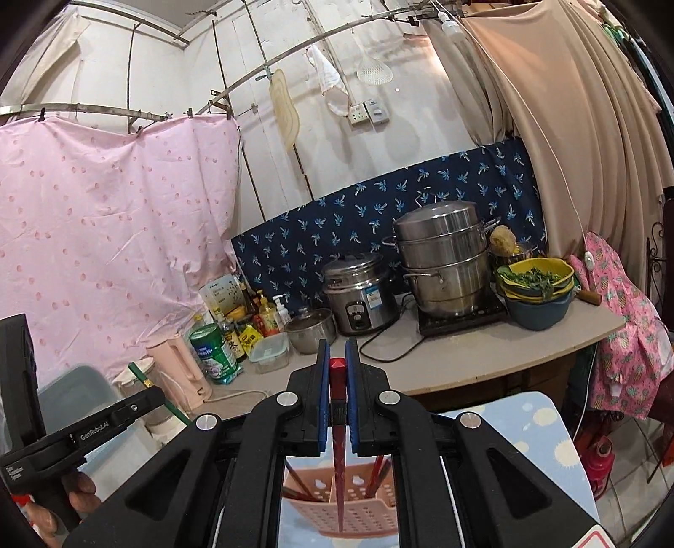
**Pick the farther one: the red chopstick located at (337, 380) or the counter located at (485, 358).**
The counter is deeper.

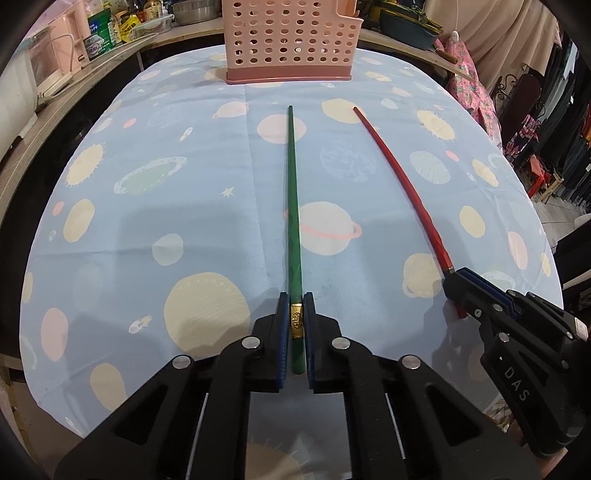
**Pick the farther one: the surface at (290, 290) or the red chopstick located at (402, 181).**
The red chopstick located at (402, 181) is deeper.

